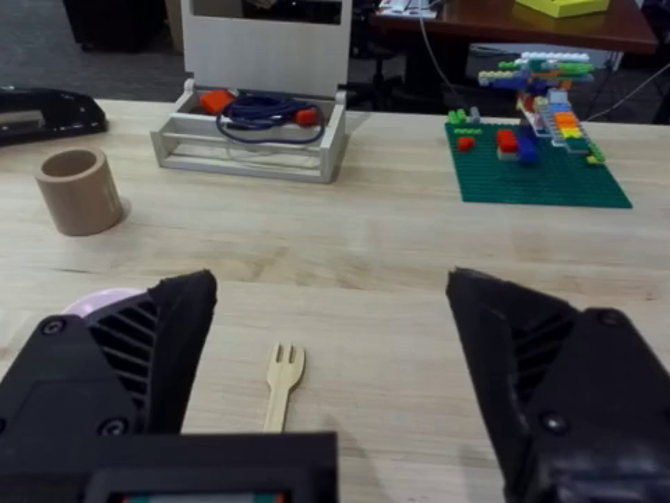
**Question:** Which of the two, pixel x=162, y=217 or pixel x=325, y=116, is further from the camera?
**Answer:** pixel x=325, y=116

